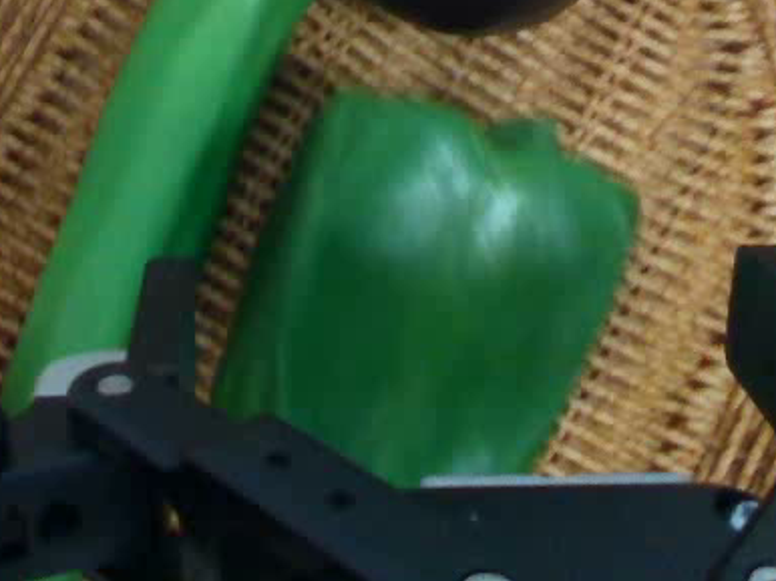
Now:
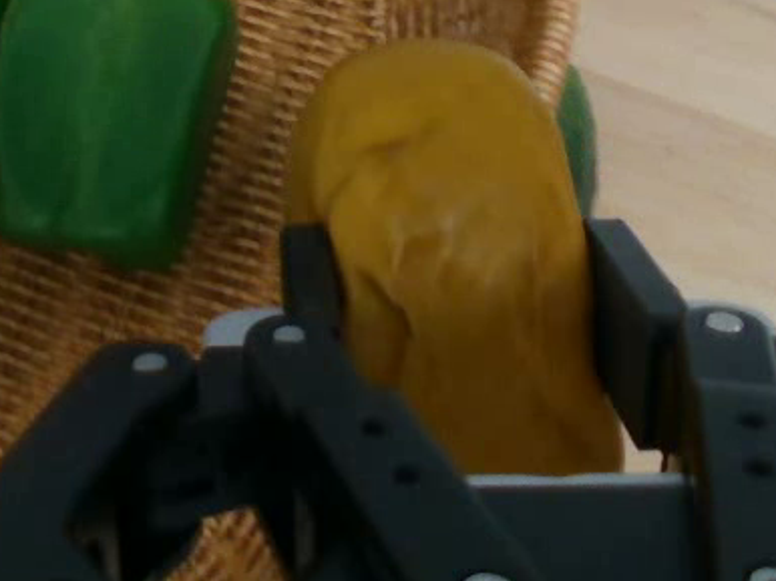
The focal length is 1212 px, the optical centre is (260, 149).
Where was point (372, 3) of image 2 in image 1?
[768, 181]
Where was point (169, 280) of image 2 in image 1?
hidden
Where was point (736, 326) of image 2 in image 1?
out of view
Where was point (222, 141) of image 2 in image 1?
hidden
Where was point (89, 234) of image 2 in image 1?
hidden
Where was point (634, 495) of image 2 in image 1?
on the gripper
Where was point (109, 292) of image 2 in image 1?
hidden
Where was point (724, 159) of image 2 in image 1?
out of view
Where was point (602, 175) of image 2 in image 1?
out of view
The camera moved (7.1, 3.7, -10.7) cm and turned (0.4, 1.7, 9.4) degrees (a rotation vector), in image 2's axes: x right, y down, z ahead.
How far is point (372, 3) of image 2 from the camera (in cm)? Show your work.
Match in image 1: (768, 181)
Lens distortion: small
Corrected for the turn = (768, 181) rotated by (-0.4, -1.7, -9.4) degrees = (725, 110)
Parallax in x = 725 - 372 = 353 px
Pixels from centre = 725 - 260 = 465 px
Depth = (focal length × move right - pixels from centre × move ahead) / parallax = (1212 × 7.1 - 465 × (-10.7)) / 353 = (8605.2 - (-4975.5)) / 353 = 13580.7 / 353 = 38.5 cm
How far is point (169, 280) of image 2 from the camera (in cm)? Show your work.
Match in image 1: hidden, so can't triangulate
Depth ≈ 37.2 cm
